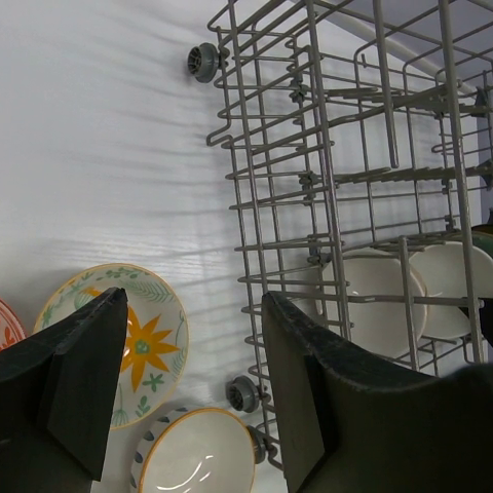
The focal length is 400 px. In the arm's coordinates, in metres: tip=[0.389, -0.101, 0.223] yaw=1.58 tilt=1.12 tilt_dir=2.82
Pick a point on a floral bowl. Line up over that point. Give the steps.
Floral bowl: at (157, 338)
Going straight down, the gripper lands at: (62, 301)
Offset right in the image ~ 0.072 m
Offset up in the image ~ -0.031 m
Image right, in the arm's axes = (cos(yaw), sin(yaw)) = (cos(1.58), sin(1.58)) = (-0.009, 1.000)
Image up, in the arm's axes = (-sin(yaw), cos(yaw)) = (-1.000, -0.009)
Move = offset right * image right + offset up * image up = 0.072 * (-0.009, 1.000) + (-0.031) * (-1.000, -0.009) = (0.030, 0.072) m
Target = tip + move = (0.389, -0.101) + (0.030, 0.072) = (0.419, -0.029) m
Distance to move = sqrt(0.030**2 + 0.072**2) = 0.078 m
Lined up before moving (within 0.02 m)? 0.078 >= 0.02, so no
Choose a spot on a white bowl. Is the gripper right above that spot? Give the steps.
White bowl: at (195, 449)
Going straight down, the gripper lands at: (62, 301)
Offset right in the image ~ 0.115 m
Offset up in the image ~ -0.131 m
Image right, in the arm's axes = (cos(yaw), sin(yaw)) = (cos(1.58), sin(1.58)) = (-0.009, 1.000)
Image up, in the arm's axes = (-sin(yaw), cos(yaw)) = (-1.000, -0.009)
Move = offset right * image right + offset up * image up = 0.115 * (-0.009, 1.000) + (-0.131) * (-1.000, -0.009) = (0.130, 0.116) m
Target = tip + move = (0.389, -0.101) + (0.130, 0.116) = (0.519, 0.015) m
Distance to move = sqrt(0.130**2 + 0.116**2) = 0.174 m
Lined up (within 0.02 m)? 0.174 >= 0.02, so no
